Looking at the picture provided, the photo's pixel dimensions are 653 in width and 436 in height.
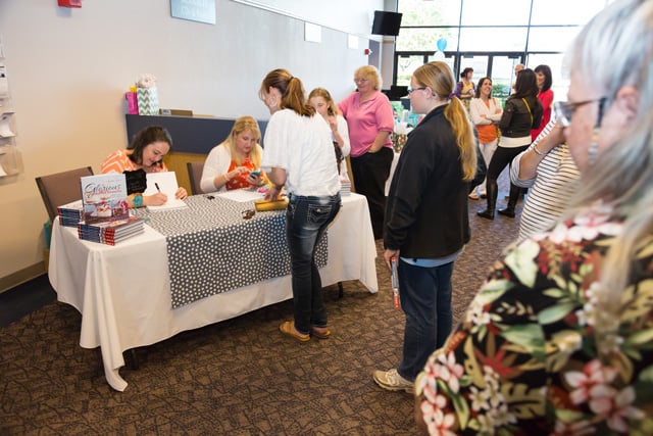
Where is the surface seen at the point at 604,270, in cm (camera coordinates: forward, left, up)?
(54, -33, -6)

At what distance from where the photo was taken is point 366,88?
3.83 m

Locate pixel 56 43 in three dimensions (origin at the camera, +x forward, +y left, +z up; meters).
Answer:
(3.37, 1.96, 1.27)

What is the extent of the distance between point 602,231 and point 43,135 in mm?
3746

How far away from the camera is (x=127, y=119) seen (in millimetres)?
4004

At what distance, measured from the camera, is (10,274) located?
325 centimetres

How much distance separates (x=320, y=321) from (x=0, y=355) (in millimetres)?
1643

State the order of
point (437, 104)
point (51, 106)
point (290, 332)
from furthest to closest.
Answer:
point (51, 106), point (290, 332), point (437, 104)

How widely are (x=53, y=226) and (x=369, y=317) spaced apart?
182cm

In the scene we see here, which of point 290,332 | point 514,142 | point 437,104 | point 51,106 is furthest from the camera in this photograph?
point 514,142

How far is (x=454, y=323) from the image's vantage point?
2812 millimetres

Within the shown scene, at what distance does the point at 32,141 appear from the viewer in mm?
3307

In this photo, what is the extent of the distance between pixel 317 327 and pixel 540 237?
207 cm

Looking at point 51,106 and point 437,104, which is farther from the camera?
point 51,106

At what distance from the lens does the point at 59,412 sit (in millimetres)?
1955

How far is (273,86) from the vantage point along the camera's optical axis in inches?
86.6

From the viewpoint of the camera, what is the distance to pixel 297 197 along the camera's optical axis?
7.25ft

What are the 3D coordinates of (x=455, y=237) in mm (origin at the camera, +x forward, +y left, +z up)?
(1879, -522, -78)

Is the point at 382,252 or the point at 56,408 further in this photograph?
the point at 382,252

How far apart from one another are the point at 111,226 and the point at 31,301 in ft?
4.86

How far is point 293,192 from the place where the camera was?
2.22 metres

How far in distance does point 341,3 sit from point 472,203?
4.81 meters
